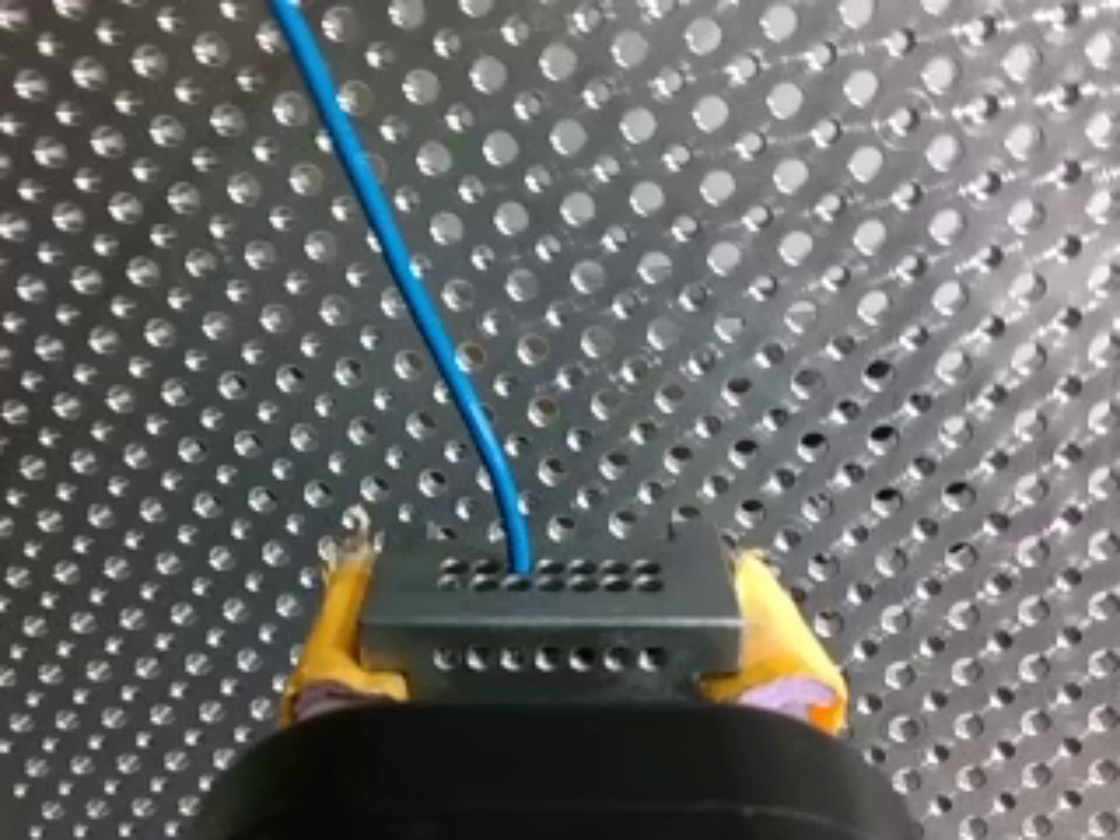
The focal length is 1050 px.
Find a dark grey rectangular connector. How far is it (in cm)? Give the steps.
Position in the image: (607, 628)
Endpoints: (361, 628), (735, 609)
Apparent size = sqrt((735 - 361)^2 + (628 - 609)^2) = 374 px
Physical size ≈ 4.0 cm
Distance from the camera = focal length * physical size / apparent size = 1050 * 4.0 / 374 = 11.2 cm
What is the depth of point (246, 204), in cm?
32.1
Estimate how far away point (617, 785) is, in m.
0.078
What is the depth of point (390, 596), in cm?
11.7
